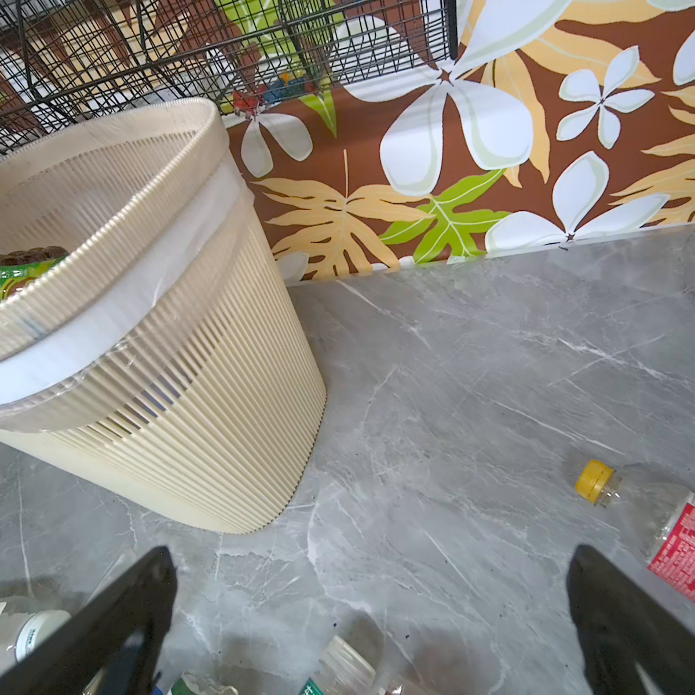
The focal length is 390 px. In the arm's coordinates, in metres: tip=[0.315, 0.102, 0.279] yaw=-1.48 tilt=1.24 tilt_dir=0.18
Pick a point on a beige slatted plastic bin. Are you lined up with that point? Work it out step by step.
Beige slatted plastic bin: pixel (142, 370)
Where the gripper would land if it went straight down: (464, 688)
Offset right in the image ≈ -0.140 m
Offset up in the image ≈ 0.112 m
Image right, in the arm's axes = (cos(yaw), sin(yaw)) = (cos(-1.48), sin(-1.48)) = (0.091, -0.996)
Image up, in the arm's axes = (-sin(yaw), cos(yaw)) = (0.996, 0.091)
Move = offset right · image right + offset up · image up = -0.140 · (0.091, -0.996) + 0.112 · (0.996, 0.091) = (0.099, 0.150) m
New position = tip + move = (0.315, 0.102) + (0.099, 0.150) = (0.414, 0.252) m
Distance to move = √(0.099² + 0.150²) = 0.180 m
Lined up (within 0.02 m)? 0.180 ≥ 0.02, so no
